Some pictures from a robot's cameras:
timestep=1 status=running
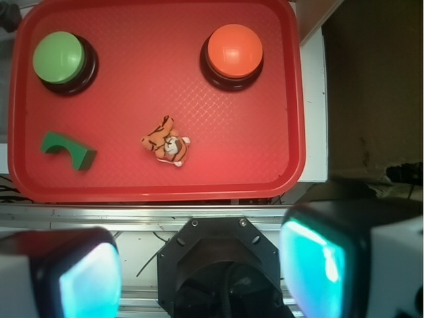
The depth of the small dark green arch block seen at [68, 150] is 28.7 cm.
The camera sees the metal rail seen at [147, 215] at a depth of 28.1 cm.
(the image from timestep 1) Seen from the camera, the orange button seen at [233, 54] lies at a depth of 26.4 cm.
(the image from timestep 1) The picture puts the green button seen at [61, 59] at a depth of 26.0 cm.
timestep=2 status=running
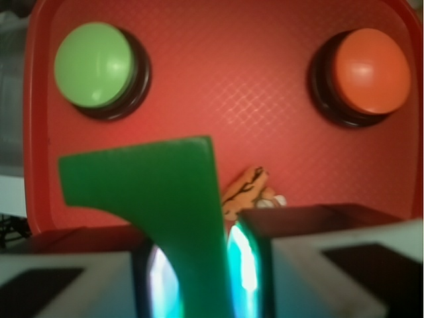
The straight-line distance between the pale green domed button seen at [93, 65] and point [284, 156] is 17.7 cm.
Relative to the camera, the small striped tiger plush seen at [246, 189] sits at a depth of 17.8 cm.
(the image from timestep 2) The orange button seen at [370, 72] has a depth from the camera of 15.3 cm.
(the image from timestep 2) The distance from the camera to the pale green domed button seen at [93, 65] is 16.8 cm.
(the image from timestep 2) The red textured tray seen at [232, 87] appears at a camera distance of 19.4 cm.
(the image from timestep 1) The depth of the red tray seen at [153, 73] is 29.4 cm.
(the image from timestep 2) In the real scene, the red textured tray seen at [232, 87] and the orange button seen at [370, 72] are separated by 10.8 cm, point to point.
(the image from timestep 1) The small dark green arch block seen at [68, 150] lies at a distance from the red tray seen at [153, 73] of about 15.4 cm.
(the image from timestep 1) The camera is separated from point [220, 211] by 28.1 cm.
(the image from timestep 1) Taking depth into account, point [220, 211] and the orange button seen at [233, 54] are 19.7 cm apart.
